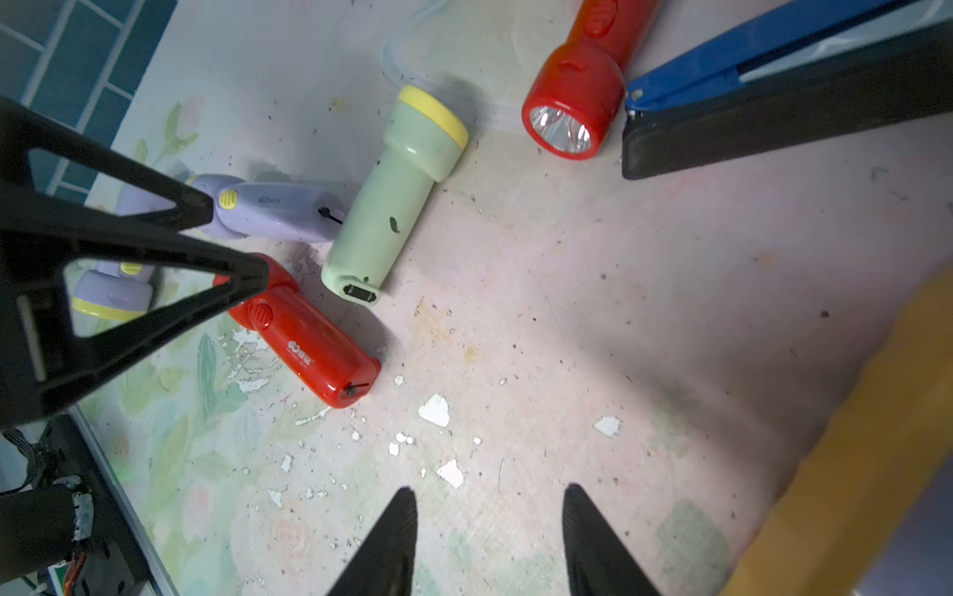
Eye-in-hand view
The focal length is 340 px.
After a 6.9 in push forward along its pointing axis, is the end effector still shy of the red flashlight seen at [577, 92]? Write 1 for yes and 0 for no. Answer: 0
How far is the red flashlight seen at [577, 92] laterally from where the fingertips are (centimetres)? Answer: Right: 4.3 cm.
